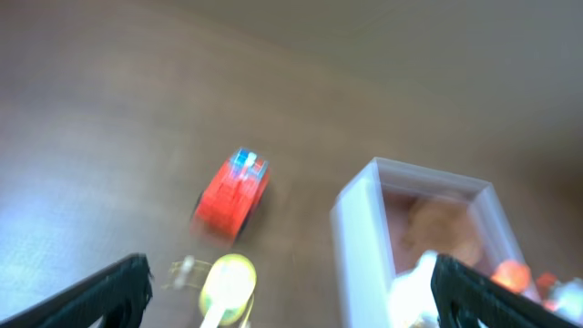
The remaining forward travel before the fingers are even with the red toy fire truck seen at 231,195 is 18 cm.
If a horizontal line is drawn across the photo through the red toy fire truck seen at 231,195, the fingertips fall below it.
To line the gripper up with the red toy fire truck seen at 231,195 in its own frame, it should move 6 cm left and 9 cm down.
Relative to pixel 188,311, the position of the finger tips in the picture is higher.
